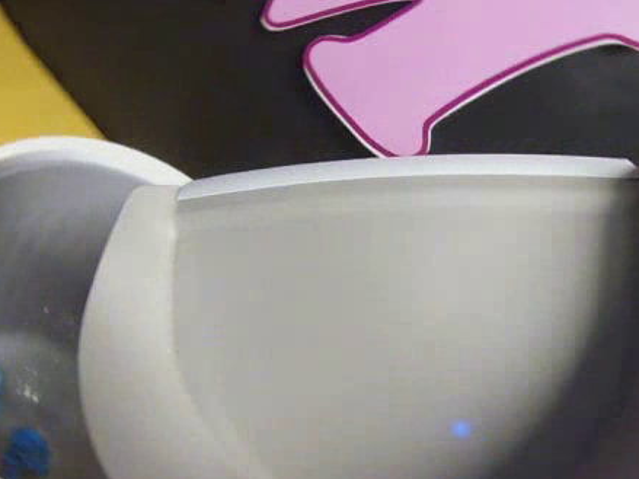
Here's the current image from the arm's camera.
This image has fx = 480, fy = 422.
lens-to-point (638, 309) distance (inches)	5.4
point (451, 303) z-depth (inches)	5.9
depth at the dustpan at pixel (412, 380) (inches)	5.7
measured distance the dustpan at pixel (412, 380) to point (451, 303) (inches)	1.3
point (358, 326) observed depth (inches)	6.1
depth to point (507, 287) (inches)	5.8
